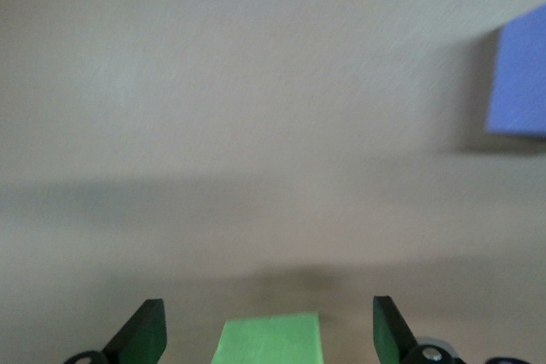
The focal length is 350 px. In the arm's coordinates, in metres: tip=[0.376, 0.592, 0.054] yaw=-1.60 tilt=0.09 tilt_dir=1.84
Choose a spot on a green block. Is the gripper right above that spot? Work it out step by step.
Green block: pixel (267, 352)
Where the gripper would land: (283, 255)
Error right in the image ≈ -0.001 m
Error up in the image ≈ -0.023 m
Image right, in the arm's axes = (cos(yaw), sin(yaw)) = (cos(-1.60), sin(-1.60)) = (-0.029, -1.000)
Image up, in the arm's axes = (-sin(yaw), cos(yaw)) = (1.000, -0.029)
Move = error right × image right + error up × image up = -0.001 × (-0.029, -1.000) + (-0.023) × (1.000, -0.029) = (-0.023, 0.002) m
Goal = tip + move = (0.376, 0.592) + (-0.023, 0.002) = (0.353, 0.594) m
Length of the move = √((-0.023)² + 0.002²) = 0.023 m
Lined up (within 0.02 m)? 0.023 ≥ 0.02, so no
